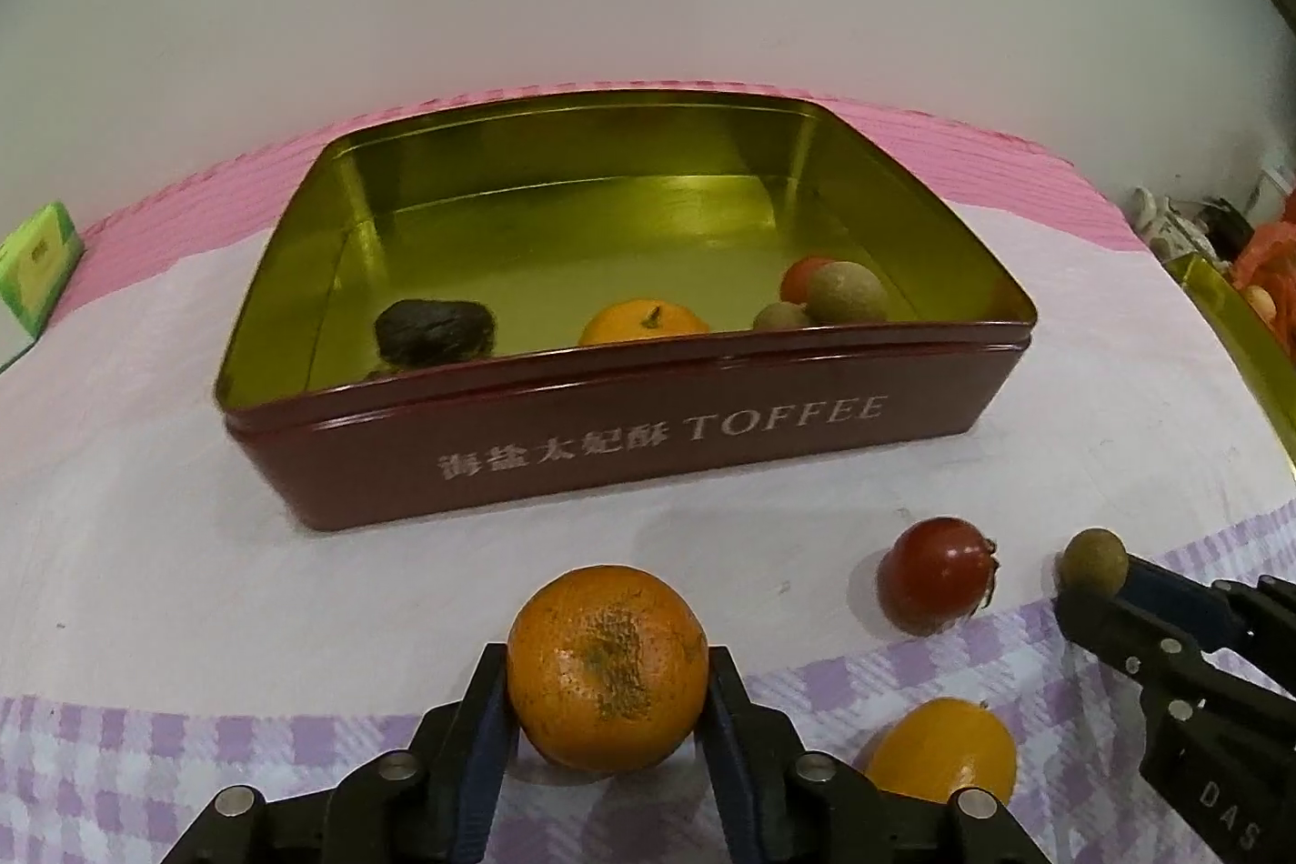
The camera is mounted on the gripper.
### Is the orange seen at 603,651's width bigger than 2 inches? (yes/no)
No

